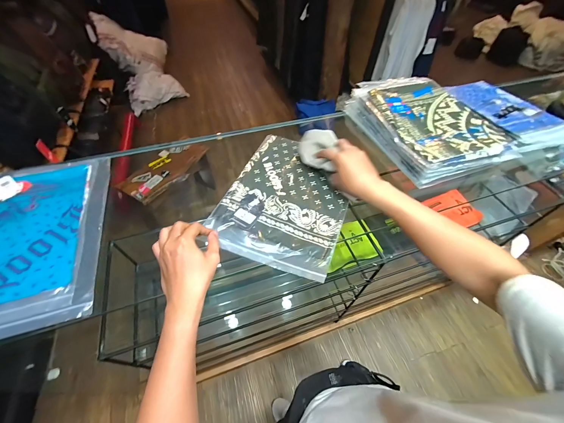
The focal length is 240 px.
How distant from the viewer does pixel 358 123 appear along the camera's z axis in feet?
2.212

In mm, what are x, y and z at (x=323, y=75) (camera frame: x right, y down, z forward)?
(414, -1369, 2420)

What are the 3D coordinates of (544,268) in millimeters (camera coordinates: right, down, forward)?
(1843, 403, 1686)

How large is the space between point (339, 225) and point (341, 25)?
90.11 inches

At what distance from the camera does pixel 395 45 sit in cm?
219.4

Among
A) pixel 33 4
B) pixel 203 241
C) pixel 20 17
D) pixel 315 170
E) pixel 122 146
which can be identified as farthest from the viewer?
pixel 122 146

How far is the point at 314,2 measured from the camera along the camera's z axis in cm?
200.3

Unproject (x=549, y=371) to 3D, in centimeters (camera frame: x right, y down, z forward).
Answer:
(26.9, 16.2, 24.2)

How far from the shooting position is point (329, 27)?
6.885 ft

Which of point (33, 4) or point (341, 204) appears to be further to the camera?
point (33, 4)

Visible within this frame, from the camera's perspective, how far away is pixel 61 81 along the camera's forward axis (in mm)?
1574

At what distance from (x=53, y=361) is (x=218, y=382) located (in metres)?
0.822

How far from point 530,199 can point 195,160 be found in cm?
184.3

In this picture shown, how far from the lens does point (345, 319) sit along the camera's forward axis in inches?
56.78

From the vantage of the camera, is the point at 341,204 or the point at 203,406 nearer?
the point at 341,204

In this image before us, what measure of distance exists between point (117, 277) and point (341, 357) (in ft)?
3.927

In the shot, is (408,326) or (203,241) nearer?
(203,241)

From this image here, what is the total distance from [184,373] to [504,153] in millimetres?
774

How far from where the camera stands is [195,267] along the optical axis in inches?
14.34

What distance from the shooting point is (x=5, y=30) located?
3.884 feet

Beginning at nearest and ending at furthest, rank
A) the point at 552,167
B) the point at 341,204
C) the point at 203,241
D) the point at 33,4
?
1. the point at 203,241
2. the point at 341,204
3. the point at 552,167
4. the point at 33,4

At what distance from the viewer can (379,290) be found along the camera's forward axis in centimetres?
141.4

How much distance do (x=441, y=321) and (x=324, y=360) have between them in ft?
2.482
